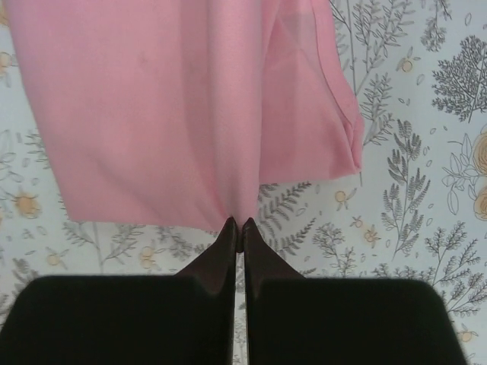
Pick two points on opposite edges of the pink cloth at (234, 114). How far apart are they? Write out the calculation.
True span ≈ 22.4 cm
Edges: (34, 114), (359, 114)
Apparent span = 359 - 34 = 325 px
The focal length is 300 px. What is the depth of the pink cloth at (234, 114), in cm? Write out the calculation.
Depth = focal length * true span / apparent span = 300 * 22.4 / 325 = 20.7 cm
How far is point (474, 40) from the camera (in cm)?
21.5
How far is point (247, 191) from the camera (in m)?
0.156
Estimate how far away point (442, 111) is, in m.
0.224
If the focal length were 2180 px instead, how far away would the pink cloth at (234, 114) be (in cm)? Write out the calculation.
Depth = focal length * true span / apparent span = 2180 * 22.4 / 325 = 150.3 cm
